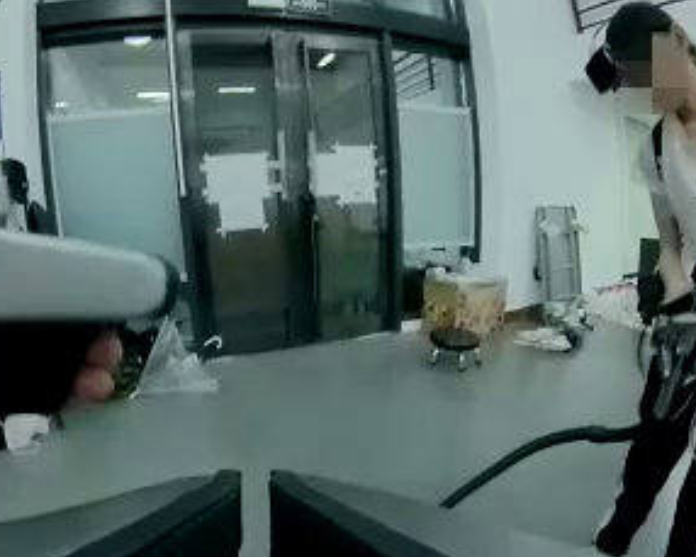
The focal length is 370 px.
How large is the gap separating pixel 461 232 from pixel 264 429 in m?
2.560

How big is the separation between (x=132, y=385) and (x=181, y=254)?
98.8cm

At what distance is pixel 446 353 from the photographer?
2.839 meters

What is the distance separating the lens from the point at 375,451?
1.672m

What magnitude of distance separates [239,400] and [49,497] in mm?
1176

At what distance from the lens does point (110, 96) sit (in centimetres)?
204.7

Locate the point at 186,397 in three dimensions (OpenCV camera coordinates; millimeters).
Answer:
(-965, 742, 2032)

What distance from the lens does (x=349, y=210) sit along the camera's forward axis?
9.747 feet

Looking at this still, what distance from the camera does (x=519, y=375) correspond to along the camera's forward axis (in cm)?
246.5

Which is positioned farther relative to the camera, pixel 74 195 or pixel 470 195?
pixel 470 195

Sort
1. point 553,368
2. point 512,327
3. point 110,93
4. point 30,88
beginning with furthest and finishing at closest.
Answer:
point 512,327 → point 553,368 → point 110,93 → point 30,88

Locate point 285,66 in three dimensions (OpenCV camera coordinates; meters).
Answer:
(-0.402, -1.610, 2.566)

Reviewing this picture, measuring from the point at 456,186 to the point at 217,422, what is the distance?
281.8 cm

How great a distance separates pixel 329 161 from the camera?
2.832m

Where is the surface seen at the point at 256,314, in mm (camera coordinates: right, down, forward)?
(-688, 281, 2749)

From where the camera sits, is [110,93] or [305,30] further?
[305,30]

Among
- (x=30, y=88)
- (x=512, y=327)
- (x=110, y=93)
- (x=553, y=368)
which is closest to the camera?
(x=30, y=88)

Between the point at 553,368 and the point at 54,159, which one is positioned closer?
the point at 54,159

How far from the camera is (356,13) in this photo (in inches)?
104.58

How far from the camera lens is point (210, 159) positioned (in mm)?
2411

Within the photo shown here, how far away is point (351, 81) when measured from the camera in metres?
2.827

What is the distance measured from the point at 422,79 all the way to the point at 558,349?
249.1cm

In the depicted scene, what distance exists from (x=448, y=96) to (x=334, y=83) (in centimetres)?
115.9
